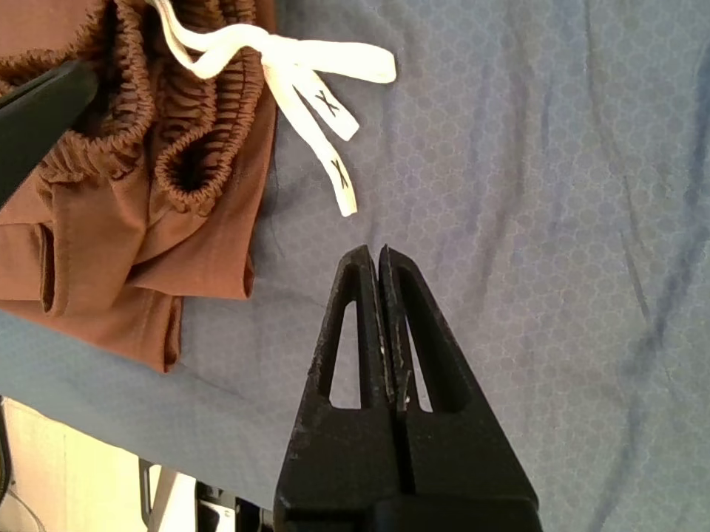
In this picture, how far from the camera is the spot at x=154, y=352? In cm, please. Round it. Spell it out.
Twenty-seven centimetres
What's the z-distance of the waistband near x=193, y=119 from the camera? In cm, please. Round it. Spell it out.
Twenty-one centimetres
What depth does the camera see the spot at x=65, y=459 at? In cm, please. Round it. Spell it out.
One hundred twenty-five centimetres
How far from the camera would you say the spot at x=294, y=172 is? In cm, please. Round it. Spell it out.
Twenty-four centimetres
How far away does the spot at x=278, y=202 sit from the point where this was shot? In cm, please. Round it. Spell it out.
Twenty-five centimetres
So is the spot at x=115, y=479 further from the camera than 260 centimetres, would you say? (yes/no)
No
